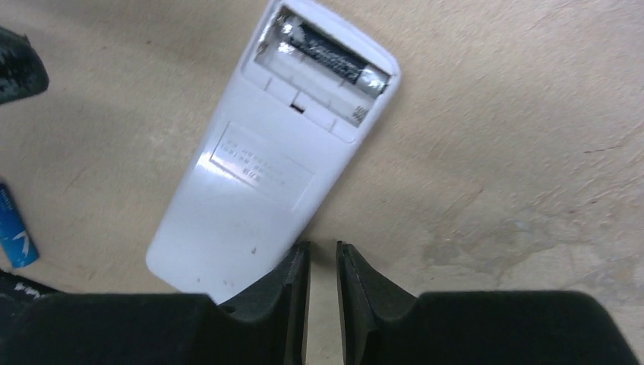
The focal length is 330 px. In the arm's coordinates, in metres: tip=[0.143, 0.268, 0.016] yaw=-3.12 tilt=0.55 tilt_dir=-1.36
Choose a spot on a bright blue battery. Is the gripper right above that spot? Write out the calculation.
Bright blue battery: at (19, 247)
Where the gripper would land: (325, 239)
Gap right in the picture ≈ -0.152 m
Gap up in the picture ≈ -0.007 m
Picture right, in the arm's axes = (cos(yaw), sin(yaw)) = (cos(-3.12), sin(-3.12)) = (-1.000, -0.022)
Picture up, in the arm's axes = (-sin(yaw), cos(yaw)) = (0.022, -1.000)
Move = gap right × picture right + gap up × picture up = -0.152 × (-1.000, -0.022) + (-0.007) × (0.022, -1.000) = (0.152, 0.010) m
Goal = tip + move = (0.143, 0.268) + (0.152, 0.010) = (0.295, 0.278) m
Distance to move = √(0.152² + 0.010²) = 0.152 m
Lined up (within 0.02 m)? 0.152 ≥ 0.02, so no
